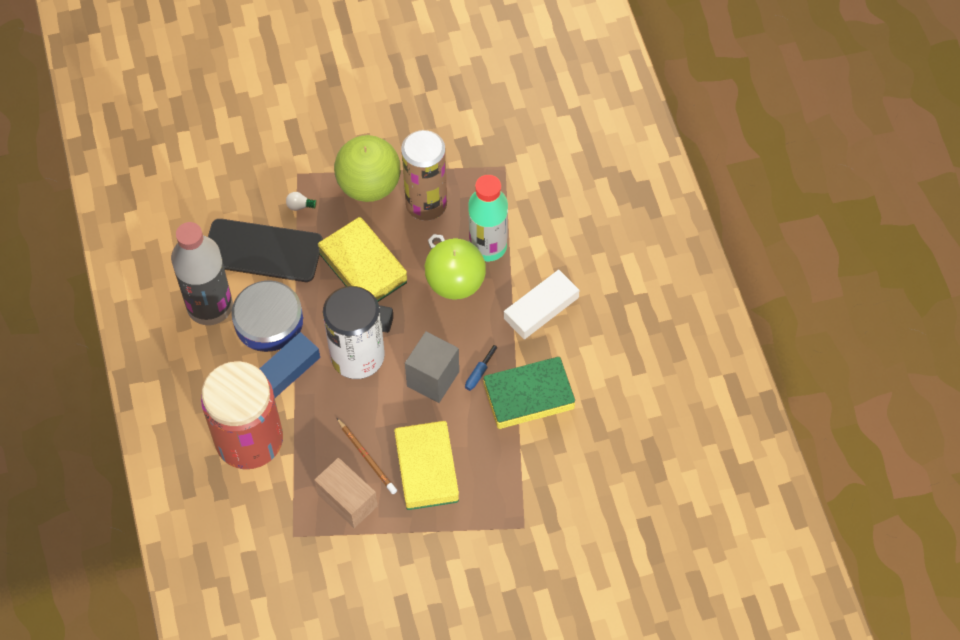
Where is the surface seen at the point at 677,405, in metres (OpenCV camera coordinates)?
(0.237, 0.103, 2.131)

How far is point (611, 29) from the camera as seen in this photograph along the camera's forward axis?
239.2 cm

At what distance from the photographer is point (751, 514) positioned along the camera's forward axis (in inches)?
81.34

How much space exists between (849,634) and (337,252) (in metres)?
0.764

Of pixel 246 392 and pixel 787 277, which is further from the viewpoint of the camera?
pixel 787 277

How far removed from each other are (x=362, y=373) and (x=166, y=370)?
0.790ft

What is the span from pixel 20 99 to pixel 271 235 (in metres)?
1.317

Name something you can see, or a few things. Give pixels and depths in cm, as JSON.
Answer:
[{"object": "bottle", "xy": [201, 276], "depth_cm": 207.7}, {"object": "jar", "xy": [242, 415], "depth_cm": 197.8}]

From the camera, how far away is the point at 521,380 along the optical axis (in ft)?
6.956

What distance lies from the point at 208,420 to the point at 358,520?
21.0cm

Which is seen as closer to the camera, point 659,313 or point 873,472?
point 659,313

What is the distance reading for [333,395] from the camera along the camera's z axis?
2.139 meters

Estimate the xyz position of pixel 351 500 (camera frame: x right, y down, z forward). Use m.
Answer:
(-0.147, 0.206, 2.028)

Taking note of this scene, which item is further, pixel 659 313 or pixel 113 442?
pixel 113 442

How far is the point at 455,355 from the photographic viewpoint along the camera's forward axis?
209.8cm

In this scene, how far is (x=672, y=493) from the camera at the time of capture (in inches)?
81.83

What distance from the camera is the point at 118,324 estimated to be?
7.169 feet

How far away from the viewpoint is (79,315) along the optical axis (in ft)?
10.314
